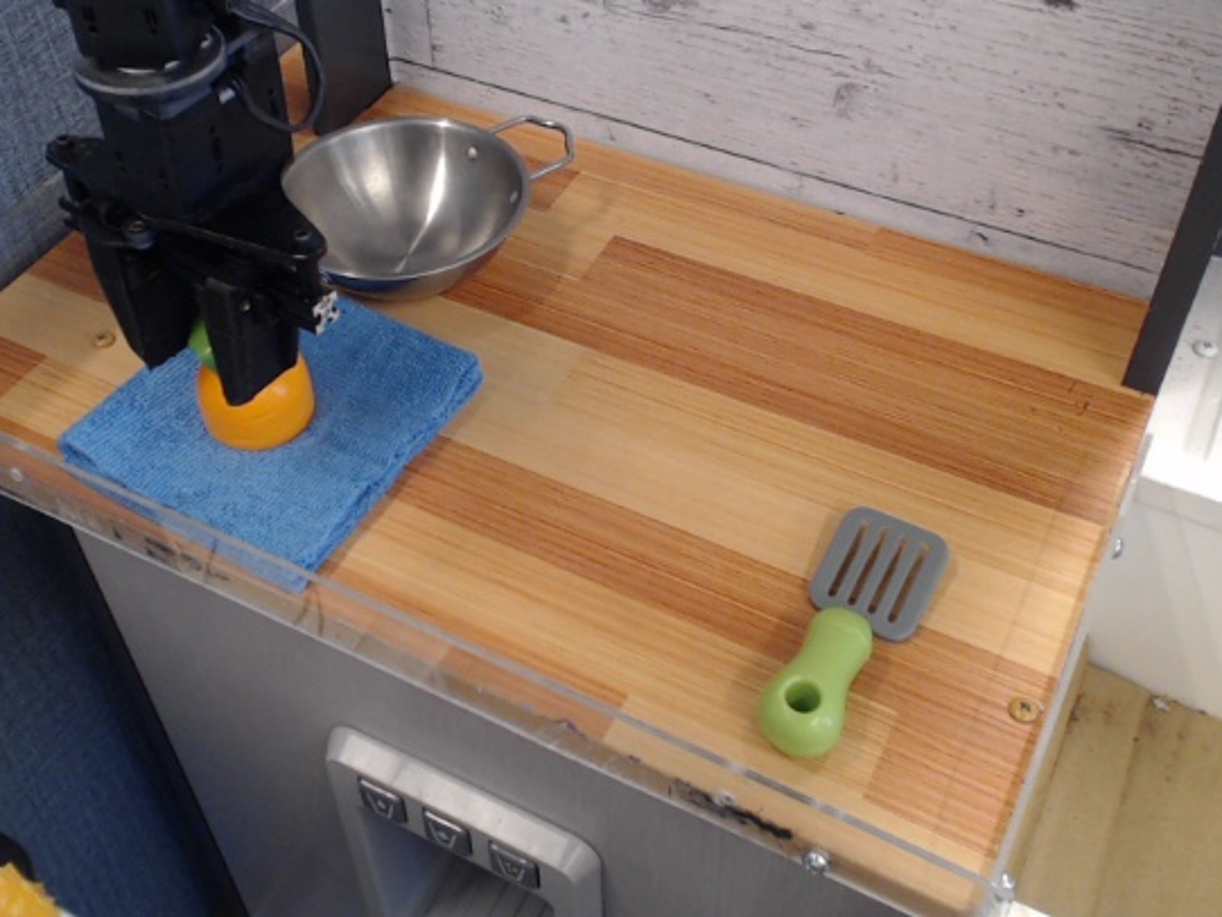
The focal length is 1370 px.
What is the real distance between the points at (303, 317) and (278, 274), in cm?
1.7
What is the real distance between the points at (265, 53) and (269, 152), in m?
0.031
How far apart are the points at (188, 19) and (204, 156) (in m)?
0.039
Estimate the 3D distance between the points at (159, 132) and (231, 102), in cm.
2.5
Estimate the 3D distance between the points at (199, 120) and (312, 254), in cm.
4.7
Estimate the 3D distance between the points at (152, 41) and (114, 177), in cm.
6.4
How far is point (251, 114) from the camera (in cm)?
39.1
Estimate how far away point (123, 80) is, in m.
0.356
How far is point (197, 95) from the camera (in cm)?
37.0
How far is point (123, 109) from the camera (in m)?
0.369
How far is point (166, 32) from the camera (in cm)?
35.1
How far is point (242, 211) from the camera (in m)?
0.391
